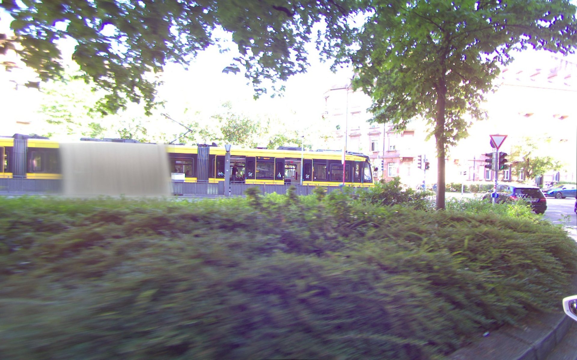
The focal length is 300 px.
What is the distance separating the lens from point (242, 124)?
3676 cm

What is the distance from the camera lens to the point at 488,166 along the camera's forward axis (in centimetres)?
1432

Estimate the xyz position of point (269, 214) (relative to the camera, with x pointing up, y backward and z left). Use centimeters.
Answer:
(-49, -464, 34)

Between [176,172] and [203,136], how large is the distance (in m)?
18.4

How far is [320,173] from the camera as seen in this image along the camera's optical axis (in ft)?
79.8

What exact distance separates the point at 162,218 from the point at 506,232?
4.79 metres

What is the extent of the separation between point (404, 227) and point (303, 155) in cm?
1729

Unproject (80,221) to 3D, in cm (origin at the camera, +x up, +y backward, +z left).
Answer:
(-59, -465, 331)

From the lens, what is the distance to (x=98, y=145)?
57.3 ft

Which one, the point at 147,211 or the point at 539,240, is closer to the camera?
the point at 539,240

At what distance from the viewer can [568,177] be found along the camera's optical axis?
154ft

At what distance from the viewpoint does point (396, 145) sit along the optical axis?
4300 centimetres

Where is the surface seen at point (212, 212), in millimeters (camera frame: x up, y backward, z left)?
(-467, -4793, 1267)

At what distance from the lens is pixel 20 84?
3.18 meters

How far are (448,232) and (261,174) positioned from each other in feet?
57.1

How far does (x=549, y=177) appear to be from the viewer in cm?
4659

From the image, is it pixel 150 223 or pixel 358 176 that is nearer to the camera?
pixel 150 223

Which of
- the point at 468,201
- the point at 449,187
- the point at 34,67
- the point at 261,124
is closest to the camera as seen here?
the point at 34,67

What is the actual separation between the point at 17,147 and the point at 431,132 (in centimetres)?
2354

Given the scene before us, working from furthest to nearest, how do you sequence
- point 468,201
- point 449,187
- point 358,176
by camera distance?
point 449,187 → point 358,176 → point 468,201

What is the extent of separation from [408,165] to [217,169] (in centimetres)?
3135

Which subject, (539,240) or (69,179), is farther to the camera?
(69,179)

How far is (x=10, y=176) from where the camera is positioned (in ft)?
54.5
